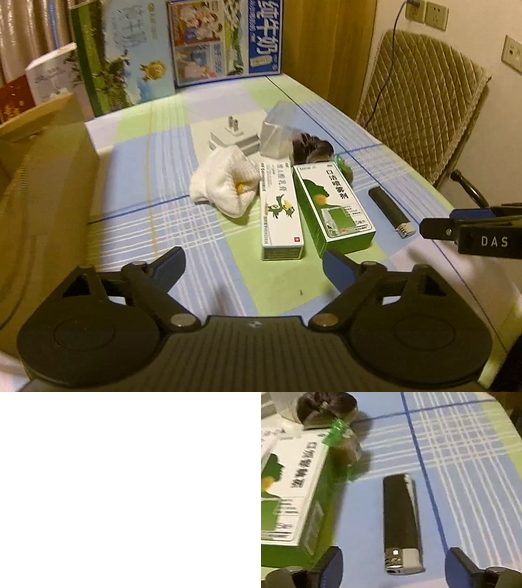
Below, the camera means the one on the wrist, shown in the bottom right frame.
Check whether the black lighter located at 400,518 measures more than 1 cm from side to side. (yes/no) yes
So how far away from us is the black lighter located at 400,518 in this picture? 23.4 cm
